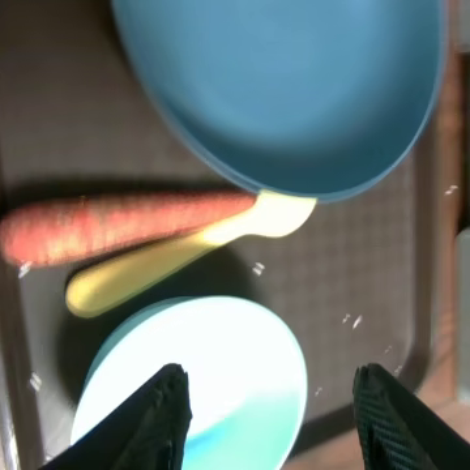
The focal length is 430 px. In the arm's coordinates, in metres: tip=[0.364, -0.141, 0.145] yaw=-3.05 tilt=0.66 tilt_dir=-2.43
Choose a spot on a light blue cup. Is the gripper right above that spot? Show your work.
Light blue cup: at (218, 334)
Going straight down, the gripper lands at: (118, 279)
Offset right in the picture ≈ 0.048 m
Offset up in the picture ≈ -0.034 m
Picture right, in the arm's axes = (cos(yaw), sin(yaw)) = (cos(-3.05), sin(-3.05)) = (-0.996, -0.091)
Picture up, in the arm's axes = (-sin(yaw), cos(yaw)) = (0.091, -0.996)
Move = offset right * picture right + offset up * picture up = 0.048 * (-0.996, -0.091) + (-0.034) * (0.091, -0.996) = (-0.051, 0.029) m
New position = tip + move = (0.364, -0.141) + (-0.051, 0.029) = (0.313, -0.112) m
Distance to move = sqrt((-0.051)^2 + 0.029^2) = 0.059 m
Lined up (within 0.02 m)? 0.059 >= 0.02, so no
